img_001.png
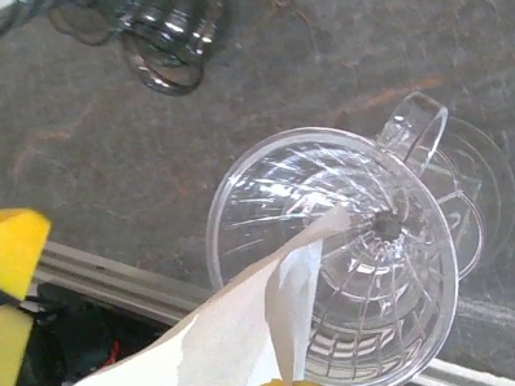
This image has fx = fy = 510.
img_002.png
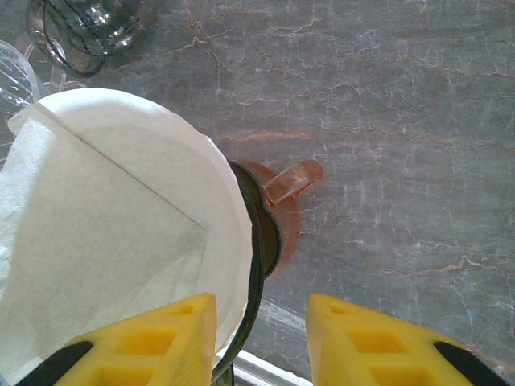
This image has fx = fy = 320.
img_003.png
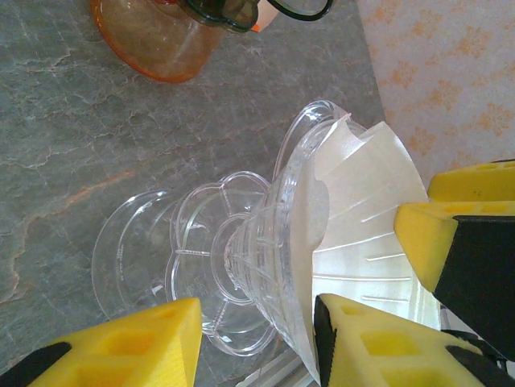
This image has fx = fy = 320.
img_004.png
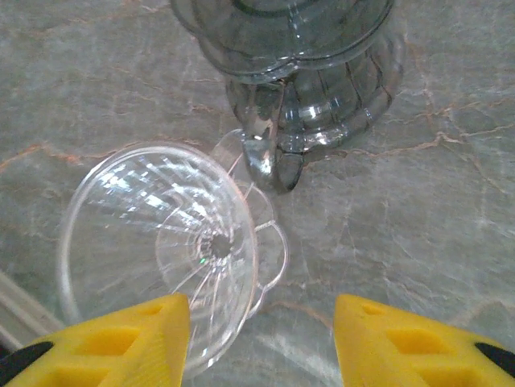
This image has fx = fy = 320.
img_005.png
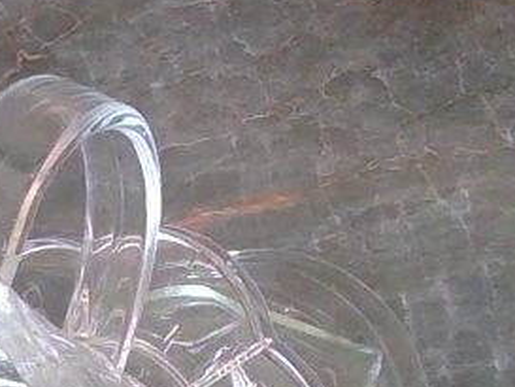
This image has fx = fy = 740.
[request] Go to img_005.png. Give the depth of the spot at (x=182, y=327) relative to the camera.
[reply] 27.2 centimetres
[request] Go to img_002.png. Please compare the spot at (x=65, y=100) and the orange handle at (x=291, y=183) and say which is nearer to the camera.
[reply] the spot at (x=65, y=100)
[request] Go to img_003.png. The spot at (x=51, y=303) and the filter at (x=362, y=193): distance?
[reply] 19.2 centimetres
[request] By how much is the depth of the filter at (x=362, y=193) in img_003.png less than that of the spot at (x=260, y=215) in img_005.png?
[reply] 12.1 centimetres
